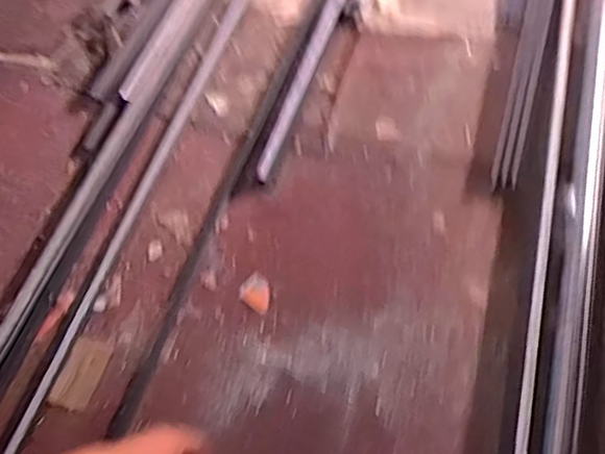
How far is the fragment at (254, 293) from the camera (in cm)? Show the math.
Edges: (257, 272), (257, 313)
Physical size ~ 12.4 cm
Size in the image = 313 - 272 = 41 px
Focal length ~ 610 px
Distance from the camera = focal length * physical size / size in the image = 610 * 12.4 / 41 = 184.5 cm
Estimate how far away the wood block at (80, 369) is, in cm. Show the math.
Edges: (98, 340), (63, 408)
Physical size ~ 22.3 cm
Size in the image = sqrt((98 - 63)**2 + (408 - 340)**2) = 76 px
Distance from the camera = focal length * physical size / size in the image = 610 * 22.3 / 76 = 179.0 cm
